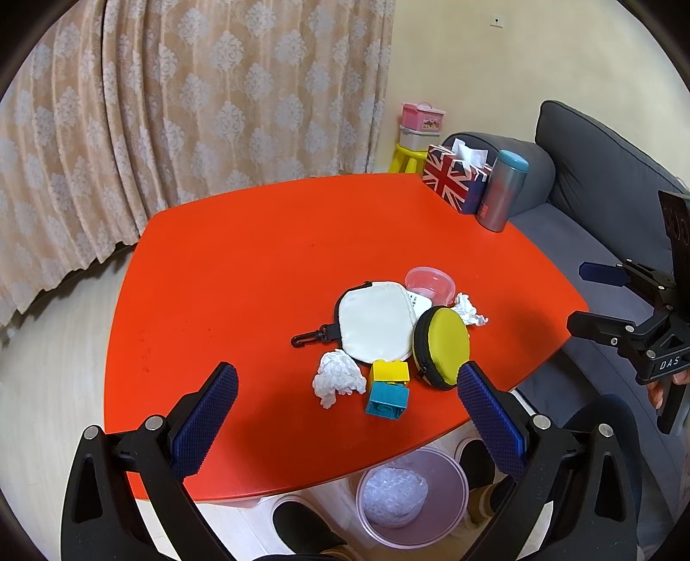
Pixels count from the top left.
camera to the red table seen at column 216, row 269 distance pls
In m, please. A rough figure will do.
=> approximately 0.33 meters
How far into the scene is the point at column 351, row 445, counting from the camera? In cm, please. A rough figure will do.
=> approximately 20 centimeters
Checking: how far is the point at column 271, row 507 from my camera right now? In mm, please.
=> approximately 464 millimeters
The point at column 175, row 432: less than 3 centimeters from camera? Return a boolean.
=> false
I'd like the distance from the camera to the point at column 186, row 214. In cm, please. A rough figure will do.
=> approximately 43 centimeters
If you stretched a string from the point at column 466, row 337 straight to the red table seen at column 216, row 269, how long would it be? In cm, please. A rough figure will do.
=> approximately 32 centimeters
